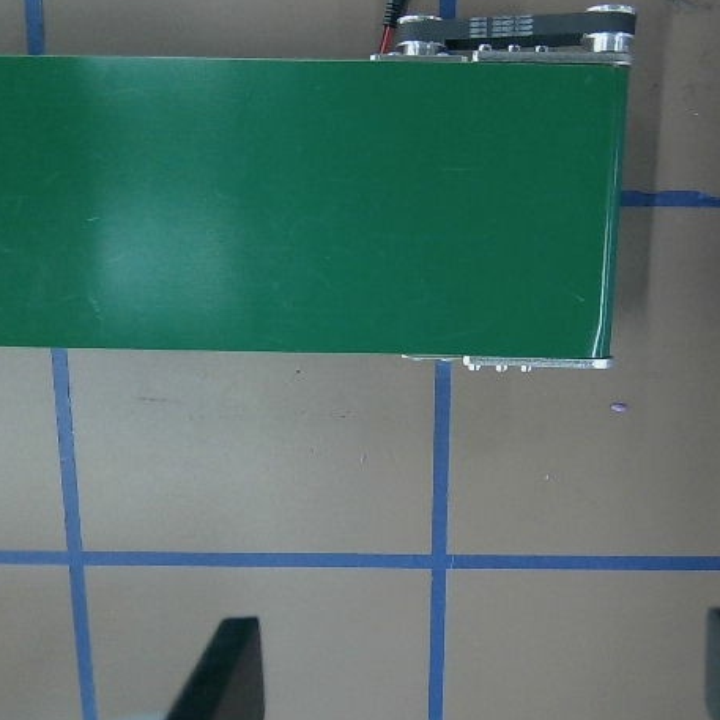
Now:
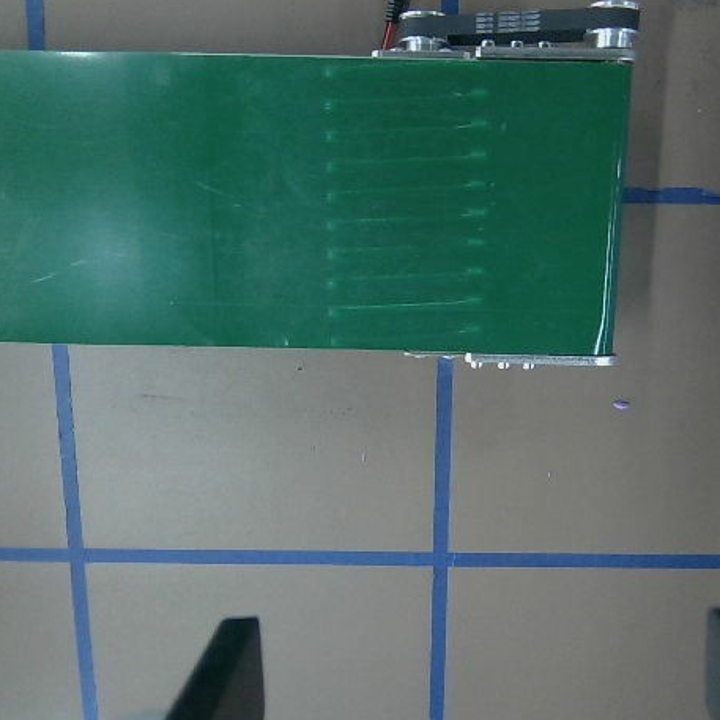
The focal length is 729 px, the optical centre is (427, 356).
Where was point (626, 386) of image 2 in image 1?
[623, 389]
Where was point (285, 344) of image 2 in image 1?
[286, 347]
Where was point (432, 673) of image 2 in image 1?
[431, 675]
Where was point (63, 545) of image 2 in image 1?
[63, 548]
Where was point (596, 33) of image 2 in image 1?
[593, 38]
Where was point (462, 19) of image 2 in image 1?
[459, 24]
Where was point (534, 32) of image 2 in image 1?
[529, 36]
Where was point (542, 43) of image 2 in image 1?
[539, 47]
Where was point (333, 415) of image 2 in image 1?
[331, 417]
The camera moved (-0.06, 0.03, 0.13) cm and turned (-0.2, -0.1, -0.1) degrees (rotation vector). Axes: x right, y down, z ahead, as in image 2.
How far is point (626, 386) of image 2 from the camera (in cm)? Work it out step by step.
In image 1: (623, 389)
Lens distortion: small
Corrected for the turn = (623, 389) rotated by (0.2, 0.1, 0.1) degrees = (624, 387)
Disparity in x = 624 - 626 = -2 px, too small to triangulate
Estimated depth ≈ 46.7 cm
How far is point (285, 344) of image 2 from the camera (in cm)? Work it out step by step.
In image 1: (286, 347)
Lens distortion: small
Corrected for the turn = (286, 347) rotated by (0.2, 0.1, 0.1) degrees = (287, 344)
Disparity in x = 287 - 285 = 2 px, too small to triangulate
Estimated depth ≈ 38.7 cm
